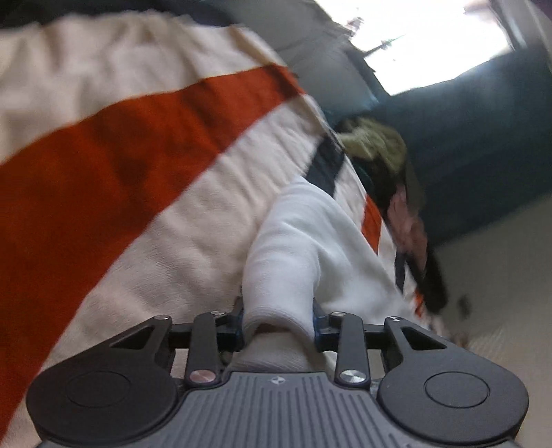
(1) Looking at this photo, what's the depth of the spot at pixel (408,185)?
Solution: Looking through the camera, the spot at pixel (408,185) is about 58.8 inches away.
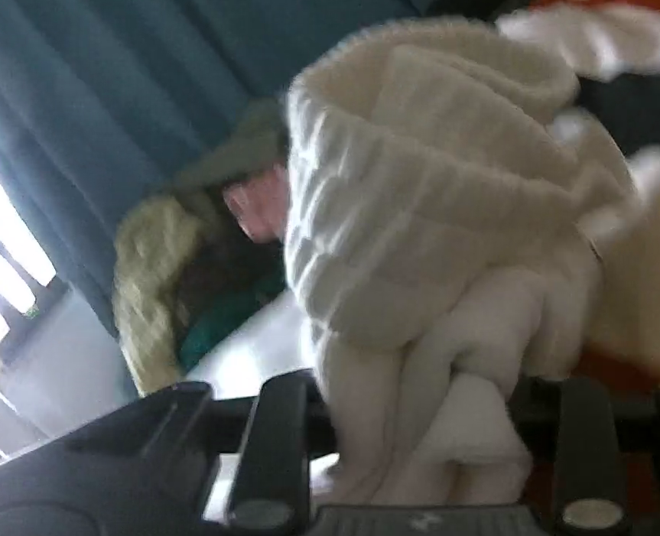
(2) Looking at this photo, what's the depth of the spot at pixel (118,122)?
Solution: Looking through the camera, the spot at pixel (118,122) is about 59.2 inches away.
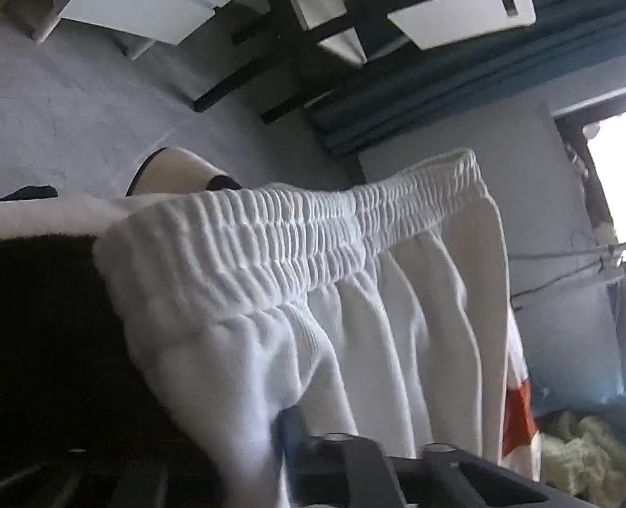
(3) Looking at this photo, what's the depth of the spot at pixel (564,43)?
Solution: Looking through the camera, the spot at pixel (564,43) is about 59.5 inches away.
